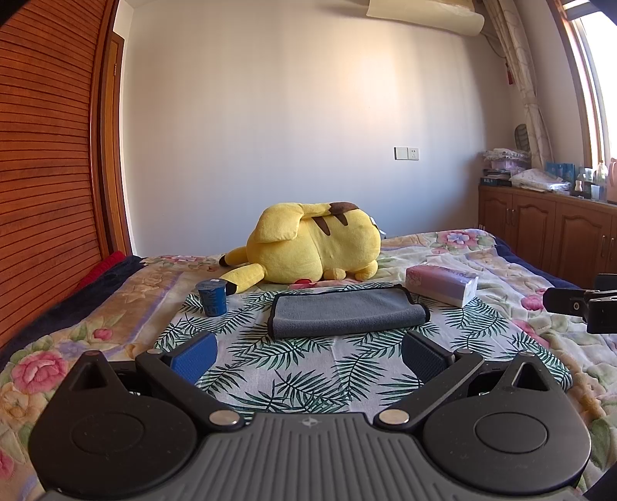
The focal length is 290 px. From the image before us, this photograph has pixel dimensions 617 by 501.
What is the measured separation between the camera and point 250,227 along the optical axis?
1.769 m

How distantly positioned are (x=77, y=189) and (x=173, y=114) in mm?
1166

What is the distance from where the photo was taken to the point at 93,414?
50 millimetres

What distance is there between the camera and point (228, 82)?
58.07 inches

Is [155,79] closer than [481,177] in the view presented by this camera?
Yes

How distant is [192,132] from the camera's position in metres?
1.554

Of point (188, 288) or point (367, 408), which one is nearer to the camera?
point (367, 408)

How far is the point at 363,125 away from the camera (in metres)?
1.616

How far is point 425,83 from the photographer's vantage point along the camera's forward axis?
153.3 cm

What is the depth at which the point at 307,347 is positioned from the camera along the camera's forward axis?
1.470ft

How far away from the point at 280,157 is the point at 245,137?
253 mm

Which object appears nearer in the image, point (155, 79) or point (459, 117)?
point (155, 79)

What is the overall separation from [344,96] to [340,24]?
1.875 feet

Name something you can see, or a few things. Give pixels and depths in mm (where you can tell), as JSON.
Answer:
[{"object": "tissue pack", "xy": [442, 285], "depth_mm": 560}, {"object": "yellow plush toy", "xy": [311, 247], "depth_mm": 767}, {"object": "wooden wardrobe", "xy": [47, 173]}, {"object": "grey towel", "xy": [348, 312], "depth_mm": 540}, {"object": "blue cup", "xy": [212, 297], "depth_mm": 549}]

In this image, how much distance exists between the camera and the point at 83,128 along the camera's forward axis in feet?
1.994

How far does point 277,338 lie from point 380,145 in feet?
5.103

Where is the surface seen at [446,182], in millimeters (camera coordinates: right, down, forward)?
(920, -575, 1741)

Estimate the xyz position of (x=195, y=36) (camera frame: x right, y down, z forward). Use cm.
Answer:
(-77.4, -154.9, 133.5)
